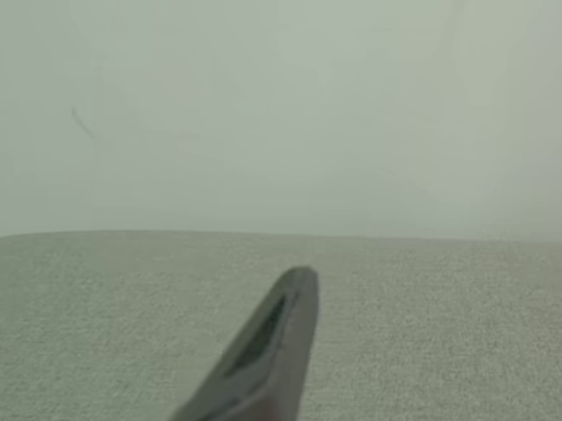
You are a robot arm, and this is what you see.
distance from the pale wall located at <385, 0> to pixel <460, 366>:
0.328 metres
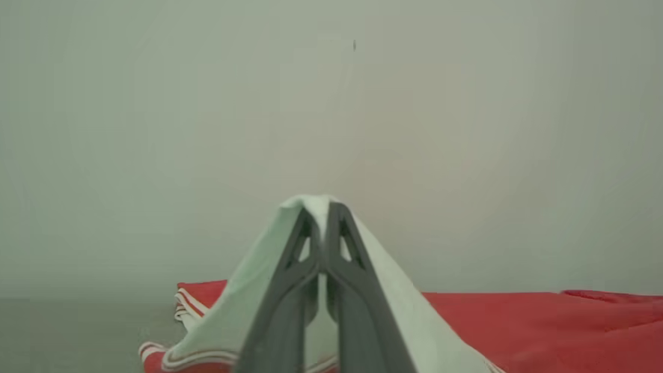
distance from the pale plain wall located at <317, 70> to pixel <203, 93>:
0.128 metres
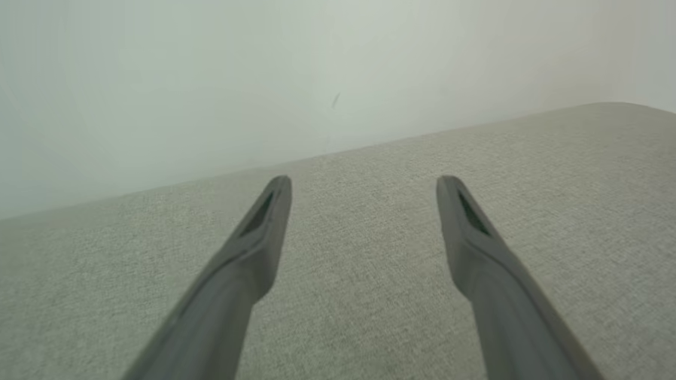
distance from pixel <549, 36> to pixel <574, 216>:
0.444 metres
